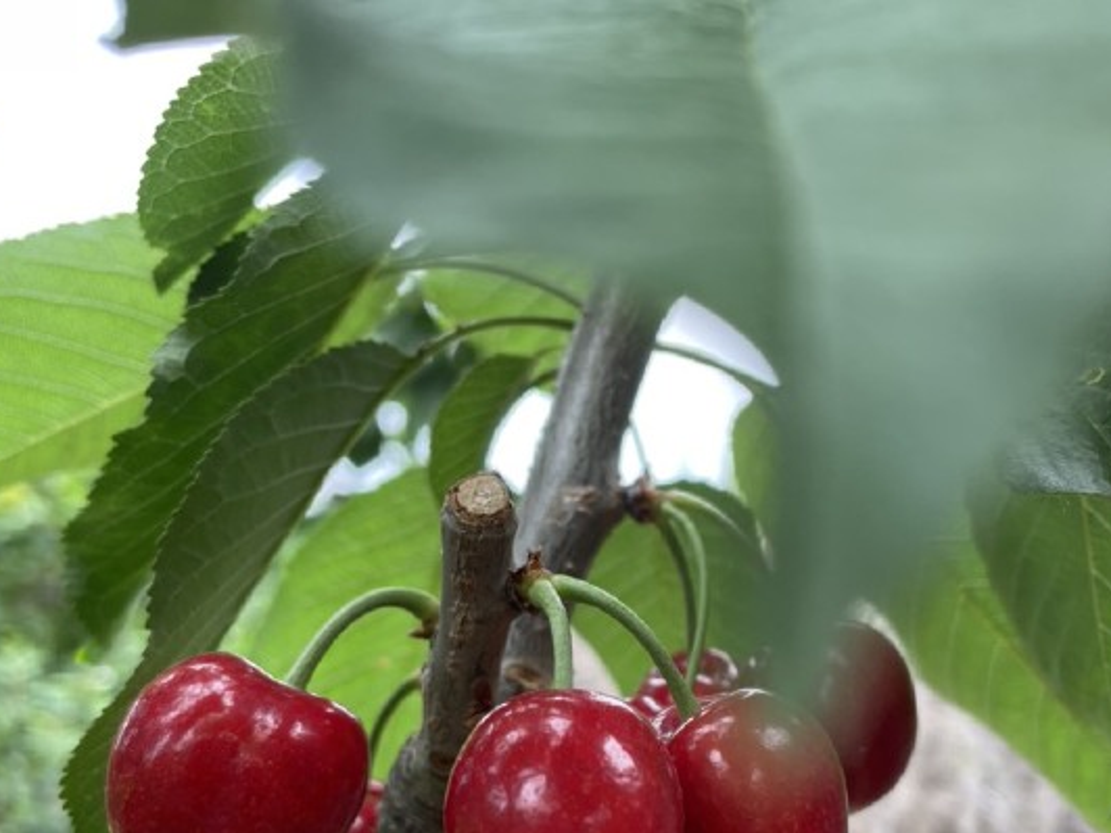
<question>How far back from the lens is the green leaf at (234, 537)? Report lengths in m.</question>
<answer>Relative to the camera, the green leaf at (234, 537) sits at a depth of 0.241 meters.</answer>
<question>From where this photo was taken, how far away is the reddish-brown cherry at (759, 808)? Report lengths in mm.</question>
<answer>The reddish-brown cherry at (759, 808) appears at a camera distance of 210 millimeters.</answer>
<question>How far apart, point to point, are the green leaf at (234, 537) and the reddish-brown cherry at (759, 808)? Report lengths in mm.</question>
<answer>The distance from the green leaf at (234, 537) to the reddish-brown cherry at (759, 808) is 67 millimeters.</answer>
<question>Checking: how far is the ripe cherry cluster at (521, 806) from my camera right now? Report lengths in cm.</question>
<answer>The ripe cherry cluster at (521, 806) has a depth from the camera of 19.9 centimeters.</answer>
